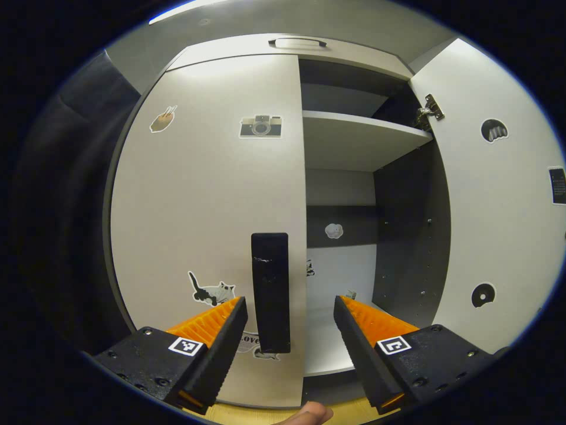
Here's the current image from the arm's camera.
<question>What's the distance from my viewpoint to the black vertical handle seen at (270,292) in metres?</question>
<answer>Relative to the camera, the black vertical handle seen at (270,292) sits at a depth of 0.138 metres.</answer>
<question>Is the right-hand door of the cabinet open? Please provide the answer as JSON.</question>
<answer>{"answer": "yes"}</answer>
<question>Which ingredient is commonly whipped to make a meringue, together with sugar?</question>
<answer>Egg whites</answer>
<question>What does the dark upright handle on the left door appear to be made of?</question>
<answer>The handle appears to be made of black plastic.</answer>
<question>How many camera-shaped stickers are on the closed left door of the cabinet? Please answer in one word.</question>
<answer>One</answer>
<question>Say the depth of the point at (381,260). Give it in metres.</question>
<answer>From the lens, the point at (381,260) is about 0.441 metres away.</answer>
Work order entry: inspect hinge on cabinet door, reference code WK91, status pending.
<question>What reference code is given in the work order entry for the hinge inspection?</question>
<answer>The reference code given is WK91.</answer>
